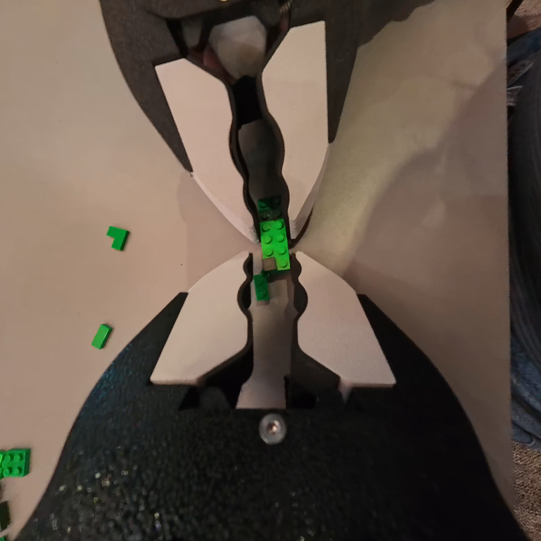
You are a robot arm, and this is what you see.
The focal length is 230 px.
Prompt: The L-shaped plate at 118,237 or the surface at 234,82: which one is nearer the camera?
[A] the L-shaped plate at 118,237
[B] the surface at 234,82
Response: B

Prompt: Would you say the small tile at 101,336 or the worktop at 73,146 is farther from the camera?
[A] the small tile
[B] the worktop
Response: B

Prompt: does the camera sit more than 8 centimeters from the surface at 499,47
[A] Yes
[B] No
Response: A

Prompt: Give me the depth of the surface at 73,398.
[A] 16.0 centimeters
[B] 8.1 centimeters
Response: A

Prompt: Estimate the camera's range to the surface at 444,22.
[A] 7.3 centimeters
[B] 15.6 centimeters
[C] 72.3 centimeters
[D] 33.6 centimeters
Response: B

Prompt: Answer this for the image: the surface at 333,227 closer to the camera than the surface at 296,201?
[A] Yes
[B] No
Response: B

Prompt: Find the distance between the surface at 444,22 and the small tile at 101,336.
[A] 17.0 centimeters
[B] 32.3 centimeters
Response: B

